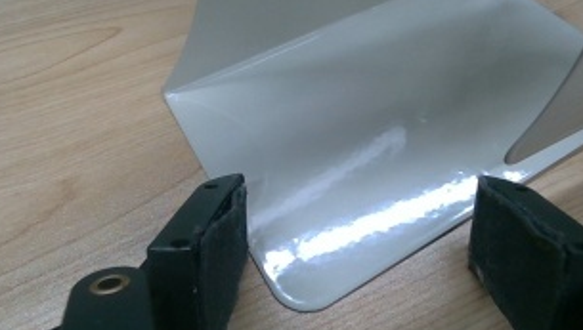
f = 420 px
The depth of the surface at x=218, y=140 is 0.17 metres.
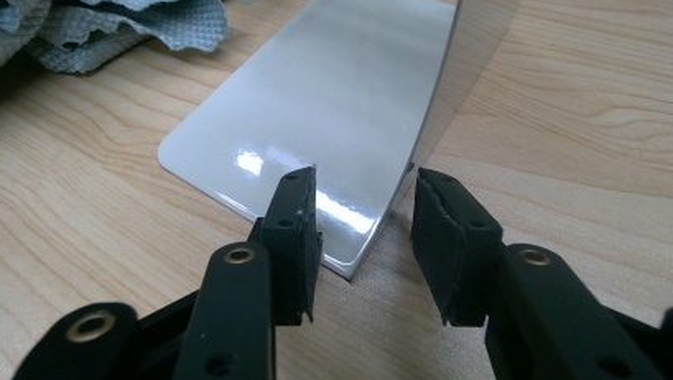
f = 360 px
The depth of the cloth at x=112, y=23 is 0.15 metres.
